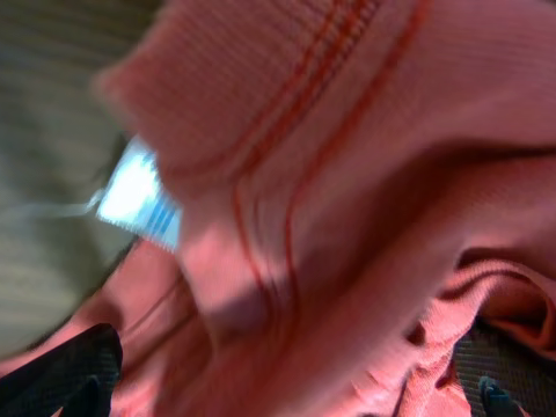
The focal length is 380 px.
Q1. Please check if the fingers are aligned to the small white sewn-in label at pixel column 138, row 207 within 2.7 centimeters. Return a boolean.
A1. False

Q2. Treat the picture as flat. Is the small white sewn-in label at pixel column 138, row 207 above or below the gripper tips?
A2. Above

